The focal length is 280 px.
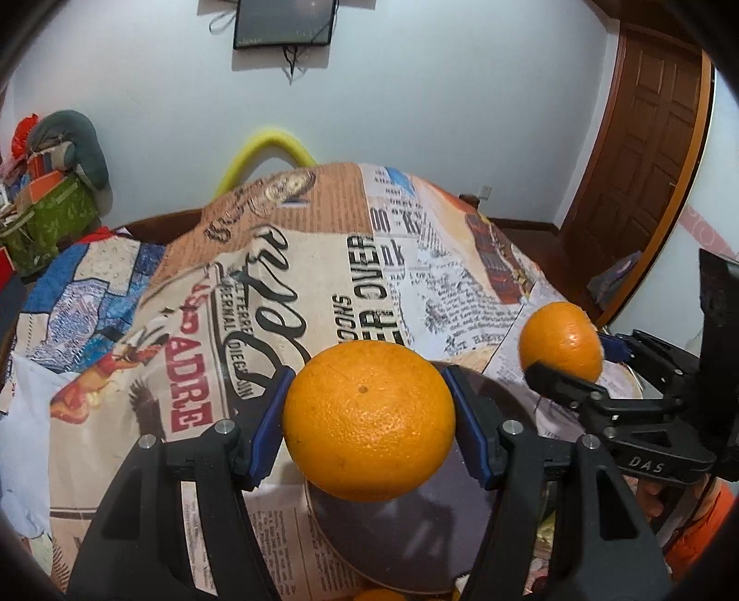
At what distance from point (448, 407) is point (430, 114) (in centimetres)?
148.0

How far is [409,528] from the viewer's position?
0.491 feet

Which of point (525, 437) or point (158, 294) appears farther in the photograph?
point (158, 294)

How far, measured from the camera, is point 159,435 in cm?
15.9

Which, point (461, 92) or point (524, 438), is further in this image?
point (461, 92)

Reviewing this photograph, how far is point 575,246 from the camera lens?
1.768 m

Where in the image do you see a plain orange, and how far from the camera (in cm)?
(370, 420), 7.4 cm

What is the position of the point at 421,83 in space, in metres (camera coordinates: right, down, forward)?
(0.243, -1.021, 1.057)

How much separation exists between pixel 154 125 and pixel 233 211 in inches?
39.98

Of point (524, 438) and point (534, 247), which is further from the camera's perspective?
point (534, 247)

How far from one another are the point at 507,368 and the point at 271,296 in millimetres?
271

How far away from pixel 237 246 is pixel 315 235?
12.7 centimetres

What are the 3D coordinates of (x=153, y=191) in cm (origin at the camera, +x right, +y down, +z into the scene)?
(-106.9, -52.6, 102.0)

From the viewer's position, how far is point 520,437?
0.065m

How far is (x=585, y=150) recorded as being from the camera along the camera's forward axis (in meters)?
1.447

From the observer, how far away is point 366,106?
3.590 ft

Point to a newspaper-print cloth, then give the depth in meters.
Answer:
(324, 259), 0.376 meters

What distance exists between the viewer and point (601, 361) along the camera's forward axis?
12.8 cm

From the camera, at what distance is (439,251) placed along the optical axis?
437 millimetres
